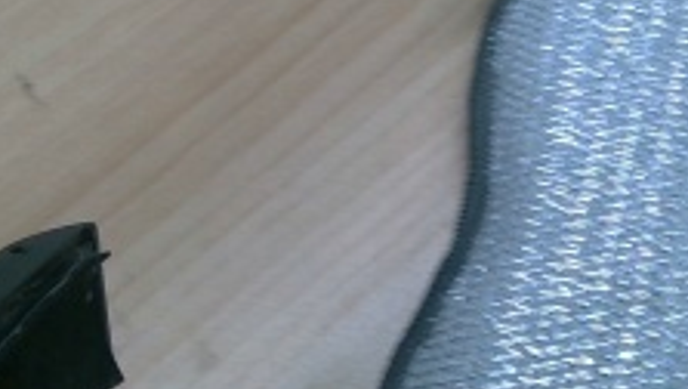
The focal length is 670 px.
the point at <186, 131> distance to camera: 19 centimetres
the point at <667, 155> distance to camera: 16 centimetres
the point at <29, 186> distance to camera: 19 centimetres
